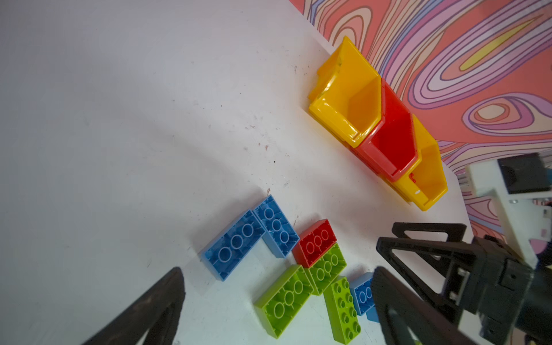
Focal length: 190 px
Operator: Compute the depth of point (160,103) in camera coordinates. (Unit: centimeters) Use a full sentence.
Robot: Point (160,103) has a depth from the camera of 22.5 centimeters.
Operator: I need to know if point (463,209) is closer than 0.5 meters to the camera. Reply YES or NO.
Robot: NO
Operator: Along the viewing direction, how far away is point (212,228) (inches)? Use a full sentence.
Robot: The camera is separated from point (212,228) by 8.3 inches.
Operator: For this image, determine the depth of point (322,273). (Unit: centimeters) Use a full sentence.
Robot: Looking through the camera, point (322,273) is about 24.8 centimeters away.
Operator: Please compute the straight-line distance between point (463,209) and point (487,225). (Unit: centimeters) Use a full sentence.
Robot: The Euclidean distance from point (463,209) to point (487,225) measures 11.3 centimeters.
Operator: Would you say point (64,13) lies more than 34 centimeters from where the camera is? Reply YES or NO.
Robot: NO
